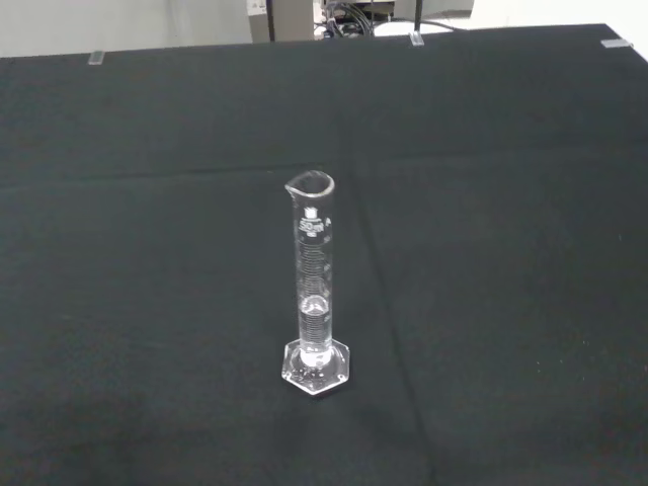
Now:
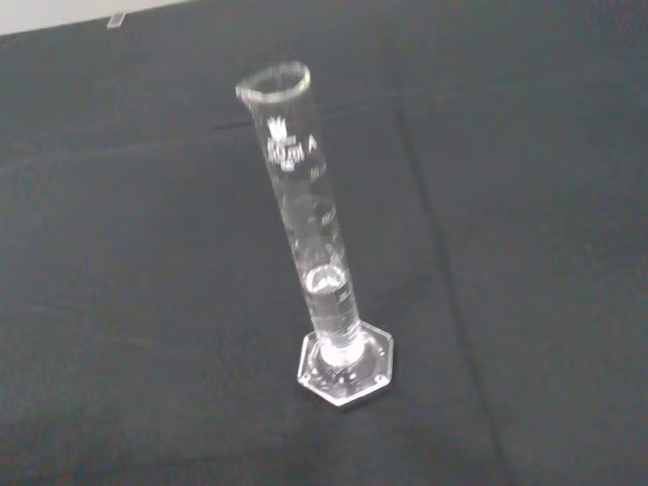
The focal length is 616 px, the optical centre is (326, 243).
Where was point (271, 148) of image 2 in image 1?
[303, 223]
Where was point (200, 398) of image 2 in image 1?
[208, 387]
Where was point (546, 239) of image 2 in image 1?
[455, 282]
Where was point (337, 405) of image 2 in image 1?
[312, 394]
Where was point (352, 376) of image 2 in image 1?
[321, 374]
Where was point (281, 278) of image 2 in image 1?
[263, 300]
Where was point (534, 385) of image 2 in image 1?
[445, 383]
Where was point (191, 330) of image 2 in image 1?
[195, 337]
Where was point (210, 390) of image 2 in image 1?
[214, 382]
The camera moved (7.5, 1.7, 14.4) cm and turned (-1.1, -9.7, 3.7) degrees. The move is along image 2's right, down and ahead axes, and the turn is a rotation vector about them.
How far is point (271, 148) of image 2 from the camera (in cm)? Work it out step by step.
Same point in image 1: (303, 223)
Lens distortion: small
Corrected for the turn = (303, 223) rotated by (1.1, 9.7, -3.7) degrees = (406, 209)
Disparity in x = 406 - 271 = 135 px
Pixels from centre = 406 - 326 = 80 px
Depth = (focal length * move right - pixels from centre * move ahead) / disparity = (616 * 7.5 - 80 * 14.4) / 135 = (4620 - 1152) / 135 = 3468 / 135 = 25.7 cm
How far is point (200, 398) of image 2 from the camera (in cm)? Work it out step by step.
Same point in image 1: (208, 387)
Lens distortion: small
Corrected for the turn = (208, 387) rotated by (1.1, 9.7, -3.7) degrees = (323, 376)
Disparity in x = 323 - 200 = 123 px
Pixels from centre = 323 - 326 = -3 px
Depth = (focal length * move right - pixels from centre * move ahead) / disparity = (616 * 7.5 - (-3) * 14.4) / 123 = (4620 - (-43.2)) / 123 = 4663.2 / 123 = 37.9 cm
